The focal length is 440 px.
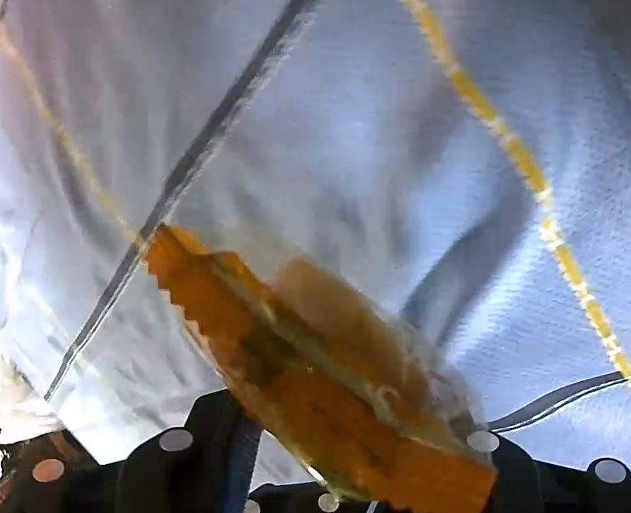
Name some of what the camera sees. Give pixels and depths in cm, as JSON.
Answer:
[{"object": "snack", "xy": [322, 369], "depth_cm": 8.4}]

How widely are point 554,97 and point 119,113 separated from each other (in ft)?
0.55

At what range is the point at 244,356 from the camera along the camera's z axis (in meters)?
0.09

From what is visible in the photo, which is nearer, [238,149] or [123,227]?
[238,149]

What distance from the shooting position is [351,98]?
12.5 centimetres

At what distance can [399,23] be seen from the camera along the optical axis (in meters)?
0.11

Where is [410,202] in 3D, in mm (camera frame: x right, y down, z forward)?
(29, -17, 131)

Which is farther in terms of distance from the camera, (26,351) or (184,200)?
(26,351)

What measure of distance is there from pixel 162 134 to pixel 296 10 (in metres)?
0.08

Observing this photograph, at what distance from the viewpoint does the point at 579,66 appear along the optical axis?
0.297ft

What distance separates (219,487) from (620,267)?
122 millimetres

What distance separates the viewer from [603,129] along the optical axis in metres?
0.10

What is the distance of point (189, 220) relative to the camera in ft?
0.59

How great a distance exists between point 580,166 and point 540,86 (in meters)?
0.02

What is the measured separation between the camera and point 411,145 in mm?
125

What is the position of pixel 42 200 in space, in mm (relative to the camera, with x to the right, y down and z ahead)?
(-171, -33, 232)

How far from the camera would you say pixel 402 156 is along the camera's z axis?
0.13 meters

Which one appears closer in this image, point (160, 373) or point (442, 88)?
point (442, 88)
